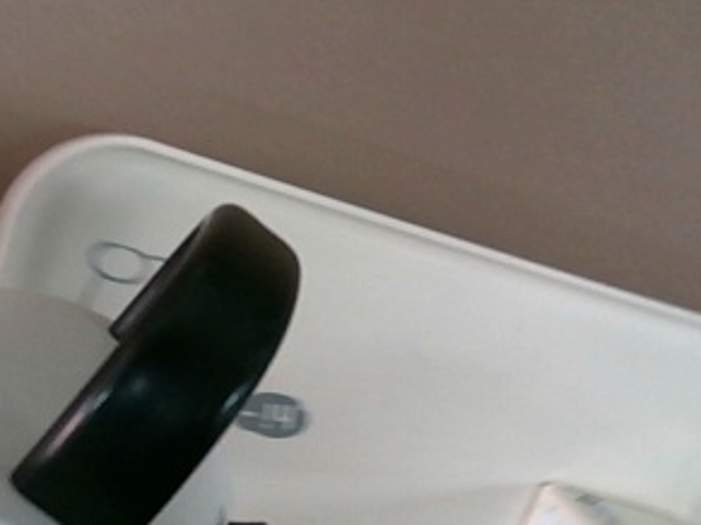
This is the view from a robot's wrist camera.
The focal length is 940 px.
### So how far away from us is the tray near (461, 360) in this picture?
34.7 centimeters

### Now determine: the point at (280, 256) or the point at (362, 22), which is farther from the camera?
the point at (362, 22)

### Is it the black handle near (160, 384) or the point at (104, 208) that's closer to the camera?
the black handle near (160, 384)

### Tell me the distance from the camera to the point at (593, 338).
36.3 centimeters

